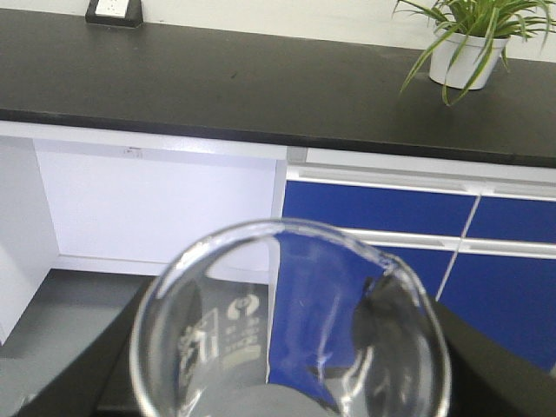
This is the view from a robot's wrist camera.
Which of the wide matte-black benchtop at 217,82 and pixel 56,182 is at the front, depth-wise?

Looks like the wide matte-black benchtop at 217,82.

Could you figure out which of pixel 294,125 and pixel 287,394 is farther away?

The more distant is pixel 294,125.

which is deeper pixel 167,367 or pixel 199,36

I think pixel 199,36.

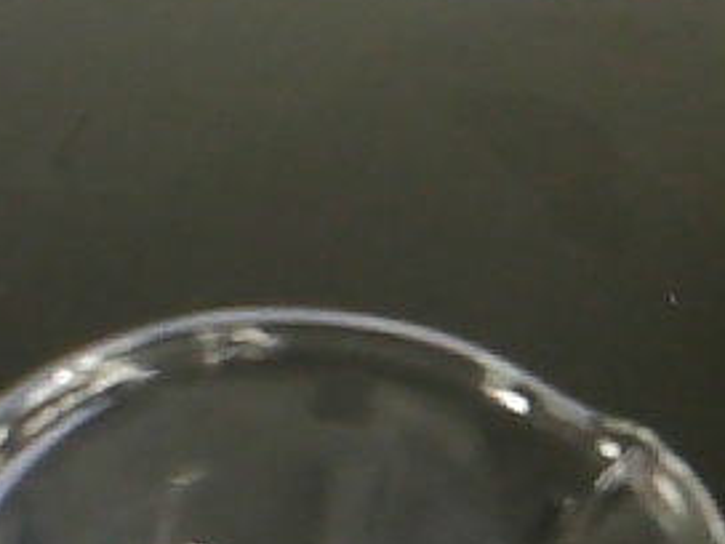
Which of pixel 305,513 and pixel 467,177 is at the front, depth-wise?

Looks like pixel 305,513.

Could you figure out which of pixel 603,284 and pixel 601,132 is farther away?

The more distant is pixel 601,132.

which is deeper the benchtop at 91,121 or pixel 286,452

I think the benchtop at 91,121.

